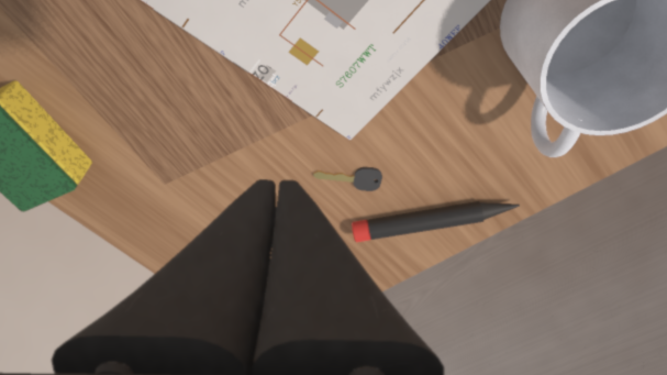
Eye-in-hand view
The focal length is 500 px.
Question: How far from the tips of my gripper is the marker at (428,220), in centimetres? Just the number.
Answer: 32.5

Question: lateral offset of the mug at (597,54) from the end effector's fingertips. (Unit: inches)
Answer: 8.0 to the right

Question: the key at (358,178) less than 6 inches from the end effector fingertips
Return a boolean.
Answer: false

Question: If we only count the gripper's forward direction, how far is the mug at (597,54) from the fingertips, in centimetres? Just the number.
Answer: 23.2

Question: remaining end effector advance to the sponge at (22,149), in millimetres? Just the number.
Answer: 202

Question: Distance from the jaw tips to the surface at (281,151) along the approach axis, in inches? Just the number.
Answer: 9.4

